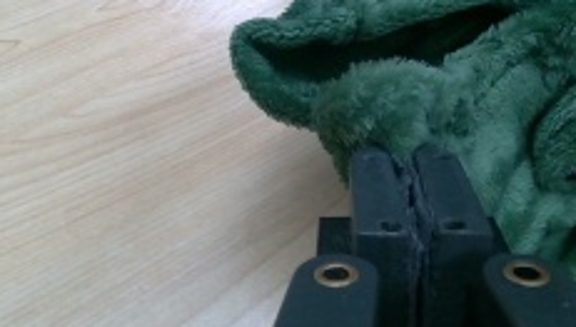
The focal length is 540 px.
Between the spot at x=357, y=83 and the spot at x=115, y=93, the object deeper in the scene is the spot at x=115, y=93.
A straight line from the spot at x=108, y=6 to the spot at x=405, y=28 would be 17.9 cm long.
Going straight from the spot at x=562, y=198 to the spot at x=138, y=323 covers 14.3 cm.
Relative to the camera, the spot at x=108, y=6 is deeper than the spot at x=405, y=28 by 13.0 cm.
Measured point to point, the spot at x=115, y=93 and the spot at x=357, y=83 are 15.8 cm apart.
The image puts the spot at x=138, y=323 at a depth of 18.8 cm.
